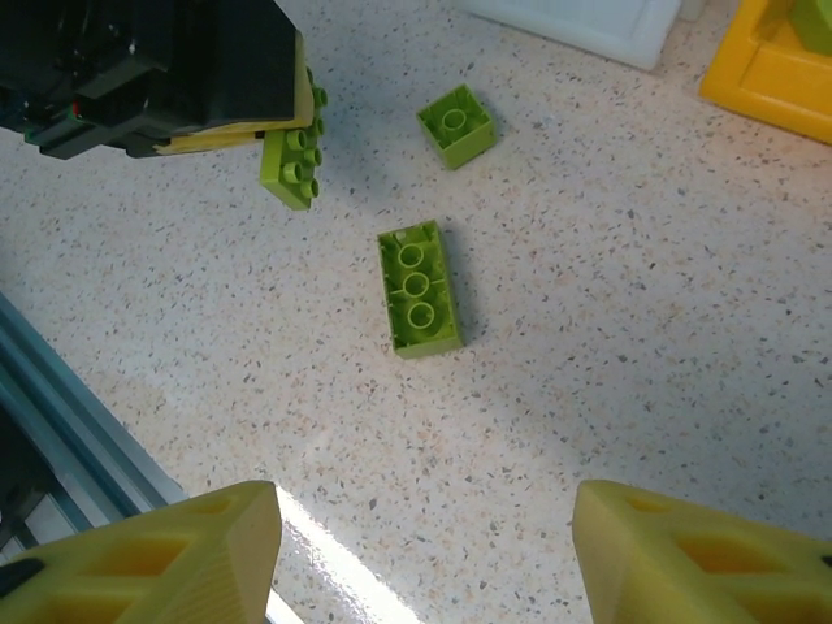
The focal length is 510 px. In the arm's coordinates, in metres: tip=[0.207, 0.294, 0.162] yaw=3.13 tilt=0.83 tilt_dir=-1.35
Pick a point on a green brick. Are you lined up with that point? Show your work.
Green brick: at (414, 260)
Where the gripper would land if it went straight down: (507, 500)
Offset right in the picture ≈ -0.038 m
Offset up in the picture ≈ 0.119 m
Picture right, in the arm's axes = (cos(yaw), sin(yaw)) = (cos(3.13), sin(3.13)) = (-1.000, 0.012)
Picture up, in the arm's axes = (-sin(yaw), cos(yaw)) = (-0.012, -1.000)
Move = offset right × picture right + offset up × picture up = -0.038 × (-1.000, 0.012) + 0.119 × (-0.012, -1.000) = (0.037, -0.119) m
New position = tip + move = (0.207, 0.294) + (0.037, -0.119) = (0.244, 0.175) m
Length of the move = √(0.037² + (-0.119)²) = 0.125 m
Lined up (within 0.02 m)? 0.125 ≥ 0.02, so no
